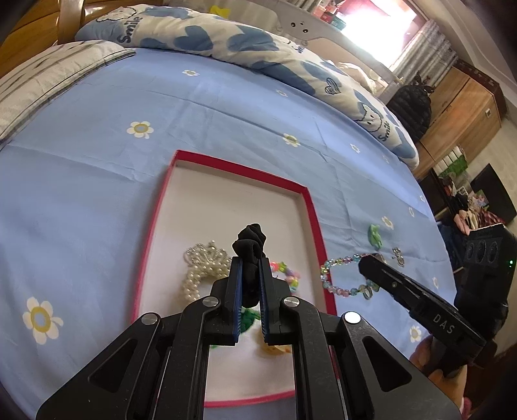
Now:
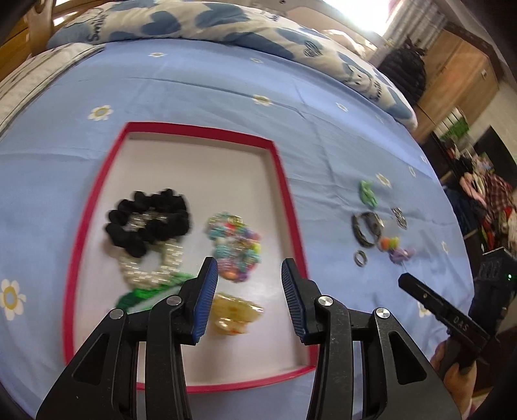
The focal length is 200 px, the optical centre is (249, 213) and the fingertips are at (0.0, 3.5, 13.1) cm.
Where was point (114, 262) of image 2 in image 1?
[171, 294]
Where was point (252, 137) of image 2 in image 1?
[289, 182]
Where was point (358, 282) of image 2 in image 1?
[365, 312]
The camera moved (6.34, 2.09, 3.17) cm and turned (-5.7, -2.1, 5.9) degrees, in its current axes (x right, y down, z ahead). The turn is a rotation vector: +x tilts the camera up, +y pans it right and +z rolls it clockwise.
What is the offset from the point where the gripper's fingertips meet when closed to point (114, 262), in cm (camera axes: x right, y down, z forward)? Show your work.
In image 1: (171, 294)
Lens distortion: too large to triangulate
Estimated depth ≈ 15.0 cm
Right of the camera ≈ -12.5 cm
Down from the camera ≈ 4.6 cm
From the fingertips = (right, down, depth) - fingertips = (-12.5, 4.6, 15.0) - (0.0, 3.5, 13.1) = (-12.5, 1.1, 1.9) cm
Between the fingers? no
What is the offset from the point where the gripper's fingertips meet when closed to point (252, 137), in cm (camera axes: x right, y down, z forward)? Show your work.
In image 1: (289, 182)
Lens distortion: small
Without the rotation = (289, 182) rotated by (5.7, 2.1, -5.9) degrees = (293, 156)
Disparity in x = 293 - 252 = 41 px
Pixels from centre = 293 - 249 = 44 px
Depth = (focal length × move right - pixels from centre × move ahead) / disparity = (200 × 6.34 - 44 × 3.17) / 41 = (1268 - 139.48) / 41 = 1128.52 / 41 = 27.5 cm
Right of the camera ≈ 0.5 cm
Down from the camera ≈ -11.0 cm
From the fingertips = (right, down, depth) - fingertips = (0.5, -11.0, 27.5) - (0.0, 3.5, 13.1) = (0.5, -14.5, 14.4) cm
Between the fingers? no
